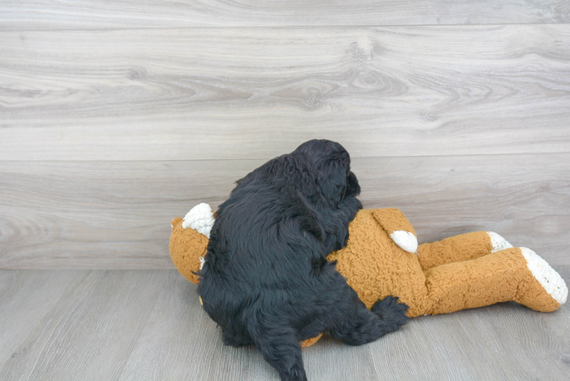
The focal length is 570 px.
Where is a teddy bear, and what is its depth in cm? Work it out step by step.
Pixel: (410, 264)
Edges: (172, 235), (565, 284)
Size in pixels = √((565 - 172)² + (284 - 235)²) = 396 px
True size ≈ 58.0 cm
Distance from the camera = focal length × true size / size in pixels = 570 × 58.0 / 396 = 83.5 cm
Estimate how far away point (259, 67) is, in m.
0.945
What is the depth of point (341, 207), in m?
0.820
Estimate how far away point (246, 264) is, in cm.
74.8
